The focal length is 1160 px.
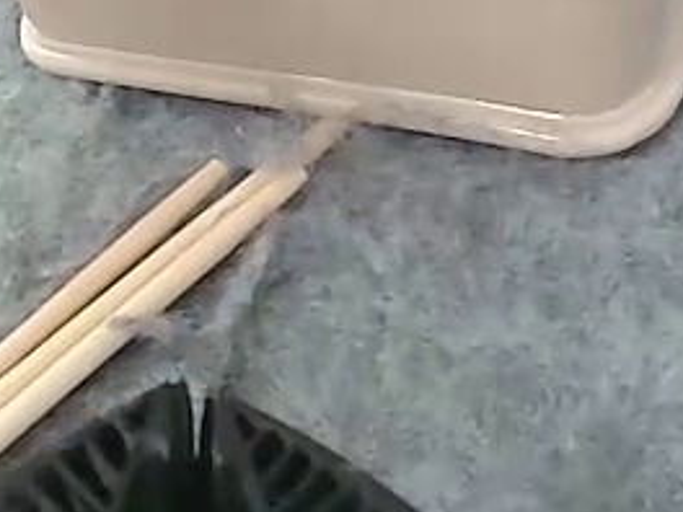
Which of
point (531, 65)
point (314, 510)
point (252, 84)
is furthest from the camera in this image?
point (252, 84)

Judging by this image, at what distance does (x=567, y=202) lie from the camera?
8.41 inches

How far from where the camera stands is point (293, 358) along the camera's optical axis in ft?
0.678

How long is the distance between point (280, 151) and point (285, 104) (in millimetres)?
11

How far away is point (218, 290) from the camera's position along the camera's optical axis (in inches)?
8.54

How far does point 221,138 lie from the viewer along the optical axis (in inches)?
9.38

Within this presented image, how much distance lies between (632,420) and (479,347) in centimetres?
2.7

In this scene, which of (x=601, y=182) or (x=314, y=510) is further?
(x=601, y=182)

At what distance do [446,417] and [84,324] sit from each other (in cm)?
6.9

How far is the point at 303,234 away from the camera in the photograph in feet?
0.724

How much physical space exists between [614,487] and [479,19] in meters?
0.080

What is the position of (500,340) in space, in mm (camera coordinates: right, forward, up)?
(27, 201, -14)

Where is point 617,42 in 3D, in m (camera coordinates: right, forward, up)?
(0.047, 0.200, 0.036)

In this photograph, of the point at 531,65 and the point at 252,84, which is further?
the point at 252,84

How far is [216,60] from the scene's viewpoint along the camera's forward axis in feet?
0.780

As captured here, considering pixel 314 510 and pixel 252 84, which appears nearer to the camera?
pixel 314 510

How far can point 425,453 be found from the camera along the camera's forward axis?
0.633 ft

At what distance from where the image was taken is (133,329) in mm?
213

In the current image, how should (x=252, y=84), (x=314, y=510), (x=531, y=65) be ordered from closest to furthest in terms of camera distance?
(x=314, y=510), (x=531, y=65), (x=252, y=84)

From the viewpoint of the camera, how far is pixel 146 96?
9.79 inches

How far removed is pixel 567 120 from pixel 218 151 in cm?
7.0

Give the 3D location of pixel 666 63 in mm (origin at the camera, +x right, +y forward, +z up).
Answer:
(59, 216, 35)
